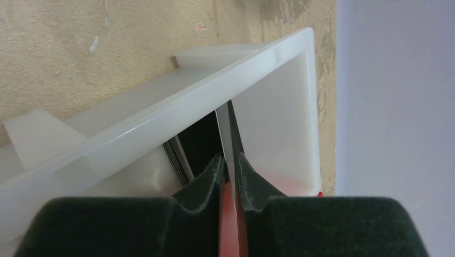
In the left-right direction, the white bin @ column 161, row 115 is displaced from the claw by 2 cm to the left.
